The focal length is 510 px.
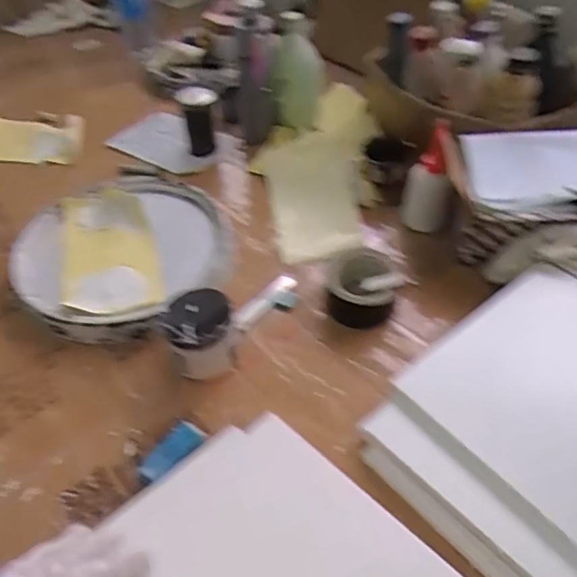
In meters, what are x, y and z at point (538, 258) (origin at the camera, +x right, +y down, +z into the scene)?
(0.304, -0.037, 0.622)

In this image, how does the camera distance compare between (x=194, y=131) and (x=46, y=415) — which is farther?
(x=194, y=131)

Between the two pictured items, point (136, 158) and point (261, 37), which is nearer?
point (261, 37)

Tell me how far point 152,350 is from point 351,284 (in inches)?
10.56

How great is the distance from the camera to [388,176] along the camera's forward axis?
75.4 cm

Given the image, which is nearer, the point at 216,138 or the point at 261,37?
the point at 261,37

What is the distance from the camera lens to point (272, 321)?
65.1 centimetres

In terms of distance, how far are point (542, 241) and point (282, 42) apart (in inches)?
18.32

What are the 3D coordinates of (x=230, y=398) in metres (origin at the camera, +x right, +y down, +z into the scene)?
(-0.068, 0.129, 0.600)

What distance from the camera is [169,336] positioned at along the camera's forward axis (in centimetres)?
55.3

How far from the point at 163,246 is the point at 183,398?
0.242 metres

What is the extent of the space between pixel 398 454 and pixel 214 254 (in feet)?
1.177

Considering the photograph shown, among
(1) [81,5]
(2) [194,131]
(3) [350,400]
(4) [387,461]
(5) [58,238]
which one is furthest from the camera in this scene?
(1) [81,5]

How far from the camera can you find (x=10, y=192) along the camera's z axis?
2.846 feet

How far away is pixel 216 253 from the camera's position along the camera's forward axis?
0.711m

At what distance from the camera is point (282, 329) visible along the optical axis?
0.643 meters

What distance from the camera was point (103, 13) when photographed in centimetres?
111.7

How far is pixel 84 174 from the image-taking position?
34.01 inches

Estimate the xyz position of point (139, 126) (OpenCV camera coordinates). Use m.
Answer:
(-0.258, -0.280, 0.882)

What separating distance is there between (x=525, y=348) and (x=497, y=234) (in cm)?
14.9

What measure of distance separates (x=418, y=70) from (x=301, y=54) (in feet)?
0.626

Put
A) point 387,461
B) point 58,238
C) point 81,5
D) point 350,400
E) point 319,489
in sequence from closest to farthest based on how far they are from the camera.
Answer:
point 319,489 → point 387,461 → point 350,400 → point 58,238 → point 81,5

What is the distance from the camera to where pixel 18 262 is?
2.211 ft
